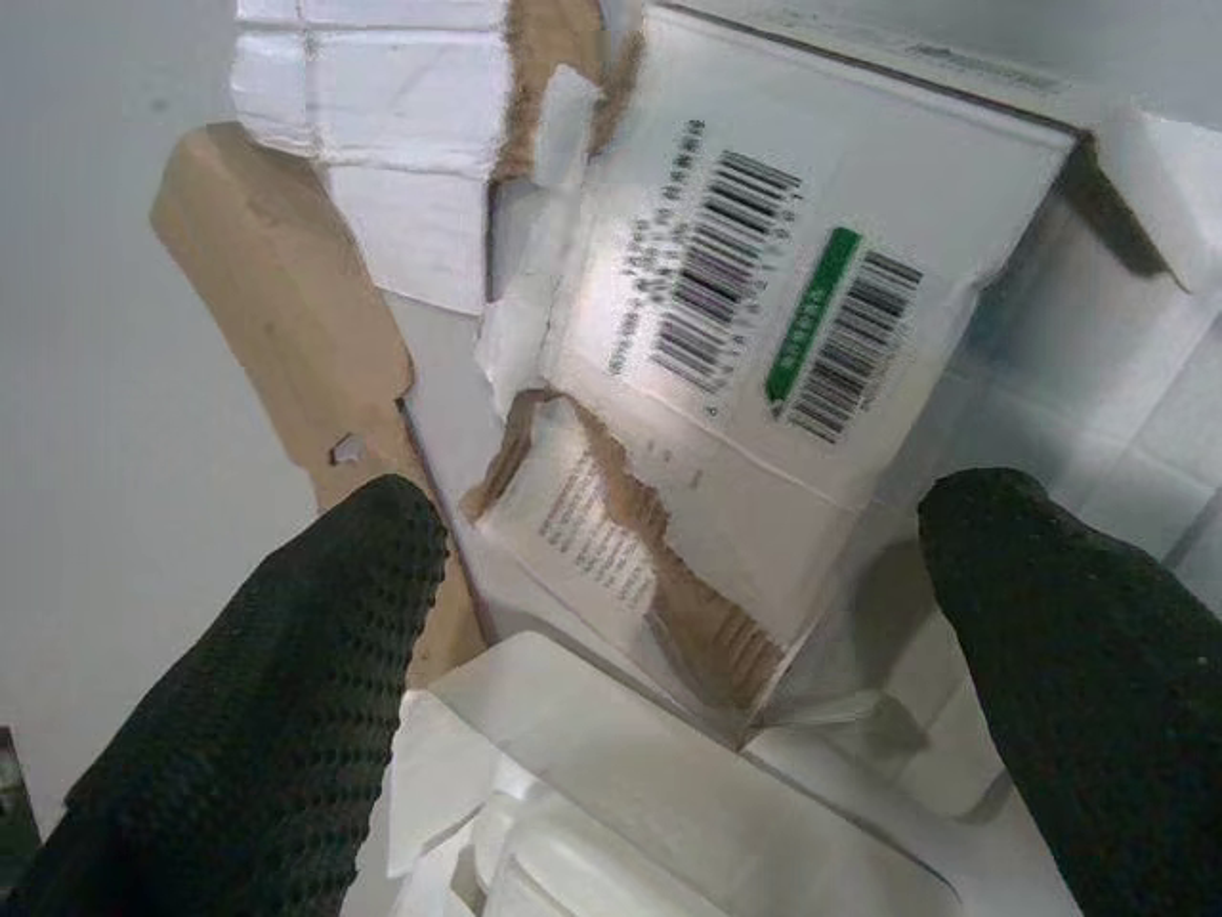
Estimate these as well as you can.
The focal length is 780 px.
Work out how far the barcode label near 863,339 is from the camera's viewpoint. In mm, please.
About 91 mm.
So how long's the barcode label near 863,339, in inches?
About 0.9 in.
